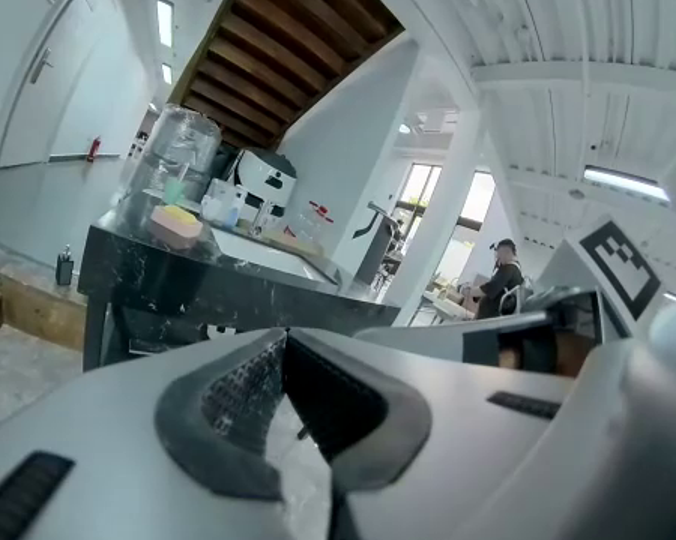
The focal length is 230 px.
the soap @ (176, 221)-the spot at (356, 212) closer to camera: soap @ (176, 221)
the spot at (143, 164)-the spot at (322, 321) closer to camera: spot at (322, 321)
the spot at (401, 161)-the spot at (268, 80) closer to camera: spot at (268, 80)
